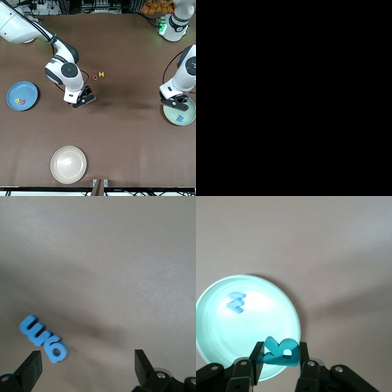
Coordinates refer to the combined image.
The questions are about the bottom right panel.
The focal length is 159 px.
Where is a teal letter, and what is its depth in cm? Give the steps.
Location: (282, 352)
Edges: (281, 365), (283, 340)
Apparent size = √((283 − 281)² + (365 − 340)²) = 25 px
Actual size ≈ 2.4 cm
Depth = focal length × actual size / apparent size = 159 × 2.4 / 25 = 15.3 cm
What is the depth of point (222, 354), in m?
0.311
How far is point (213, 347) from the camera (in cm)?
30.8
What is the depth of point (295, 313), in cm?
26.7
